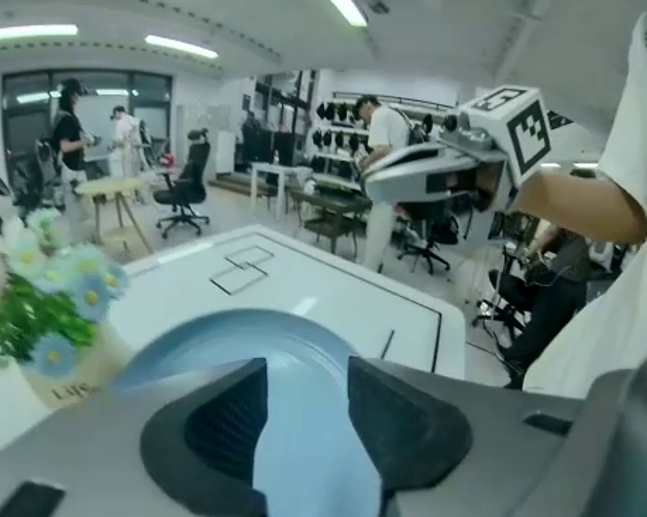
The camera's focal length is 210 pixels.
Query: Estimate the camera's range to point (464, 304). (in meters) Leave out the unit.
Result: 1.90
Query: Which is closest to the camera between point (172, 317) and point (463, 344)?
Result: point (172, 317)
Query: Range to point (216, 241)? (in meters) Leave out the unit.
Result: 0.51
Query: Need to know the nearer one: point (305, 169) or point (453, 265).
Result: point (453, 265)
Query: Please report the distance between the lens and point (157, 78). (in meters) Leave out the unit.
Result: 2.87
